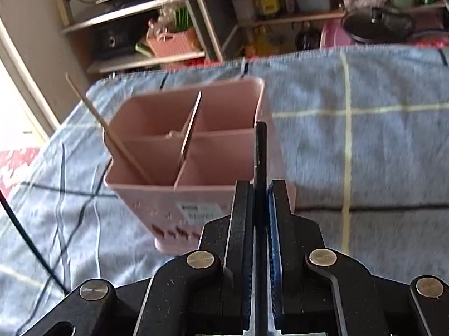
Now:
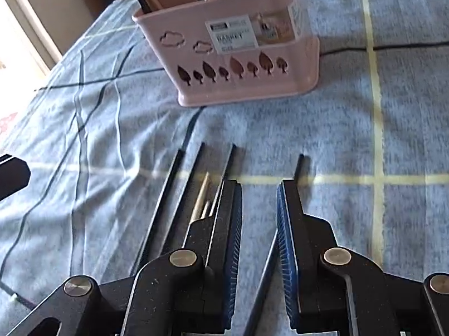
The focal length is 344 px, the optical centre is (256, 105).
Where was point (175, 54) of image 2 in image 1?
[149, 217]
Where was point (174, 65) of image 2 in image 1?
[148, 223]
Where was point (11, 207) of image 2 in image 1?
[3, 316]
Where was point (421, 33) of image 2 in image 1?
[401, 191]
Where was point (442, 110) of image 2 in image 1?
hidden
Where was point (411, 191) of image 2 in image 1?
out of view
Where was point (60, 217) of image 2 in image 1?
out of view
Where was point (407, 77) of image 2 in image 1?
[377, 254]
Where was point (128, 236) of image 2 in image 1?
out of view
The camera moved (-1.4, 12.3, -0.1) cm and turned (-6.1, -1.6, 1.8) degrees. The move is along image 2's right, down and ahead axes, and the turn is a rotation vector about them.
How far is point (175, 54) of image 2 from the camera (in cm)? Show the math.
Match in image 1: (149, 217)
Lens distortion: too large to triangulate
Estimated depth ≈ 31.4 cm
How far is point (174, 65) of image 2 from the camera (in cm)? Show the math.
Match in image 1: (148, 223)
Lens distortion: too large to triangulate
Estimated depth ≈ 32.5 cm
